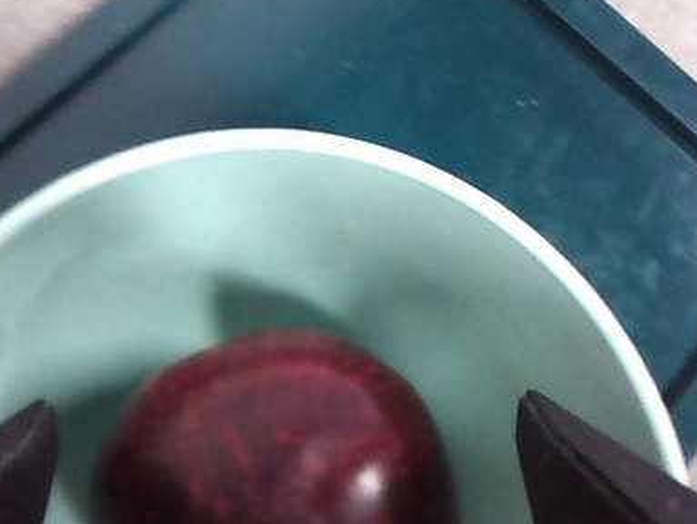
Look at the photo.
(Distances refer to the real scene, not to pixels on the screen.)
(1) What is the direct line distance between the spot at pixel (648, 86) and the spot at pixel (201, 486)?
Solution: roughly 15.0 cm
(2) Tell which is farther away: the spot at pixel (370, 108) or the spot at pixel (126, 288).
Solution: the spot at pixel (370, 108)
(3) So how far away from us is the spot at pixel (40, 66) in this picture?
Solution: roughly 18.4 cm
